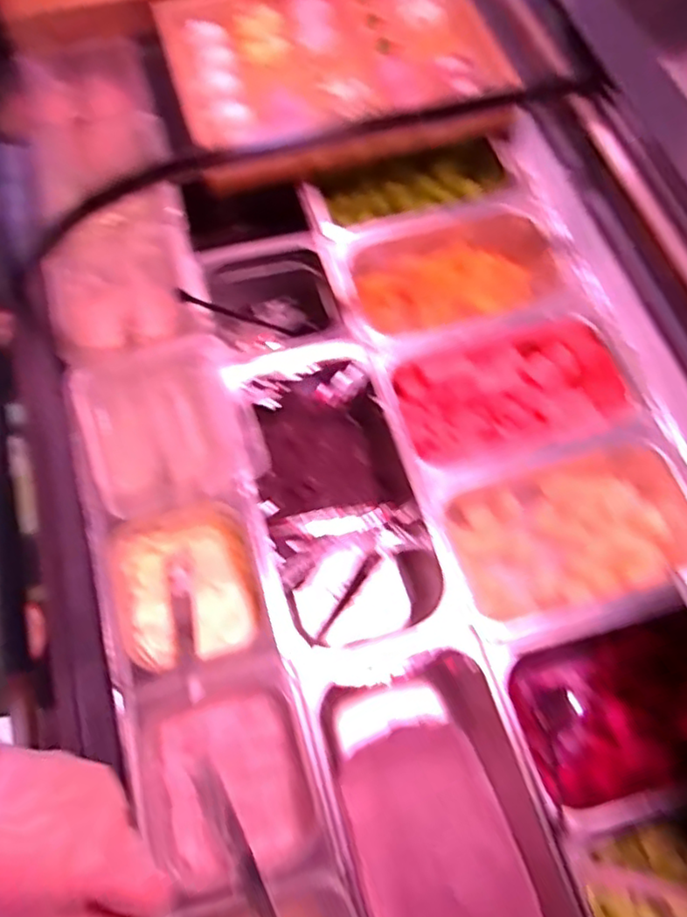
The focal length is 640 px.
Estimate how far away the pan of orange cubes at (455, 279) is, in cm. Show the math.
Edges: (350, 297), (555, 248)
True size ≈ 26.4 cm
Apparent size = sqrt((555 - 350)^2 + (297 - 248)^2) = 211 px
Distance = focal length * true size / apparent size = 640 * 26.4 / 211 = 80.1 cm
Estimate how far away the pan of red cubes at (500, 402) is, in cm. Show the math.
Edges: (404, 435), (621, 365)
True size ≈ 25.5 cm
Apparent size = sqrt((621 - 404)^2 + (435 - 365)^2) = 228 px
Distance = focal length * true size / apparent size = 640 * 25.5 / 228 = 71.6 cm
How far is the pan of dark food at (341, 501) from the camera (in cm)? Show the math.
Edges: (291, 369), (382, 638)
True size ≈ 30.8 cm
Apparent size = sqrt((382 - 291)^2 + (638 - 369)^2) = 284 px
Distance = focal length * true size / apparent size = 640 * 30.8 / 284 = 69.4 cm
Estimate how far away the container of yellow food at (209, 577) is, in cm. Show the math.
Edges: (167, 511), (203, 661)
True size ≈ 15.7 cm
Apparent size = sqrt((203 - 167)^2 + (661 - 511)^2) = 154 px
Distance = focal length * true size / apparent size = 640 * 15.7 / 154 = 65.2 cm
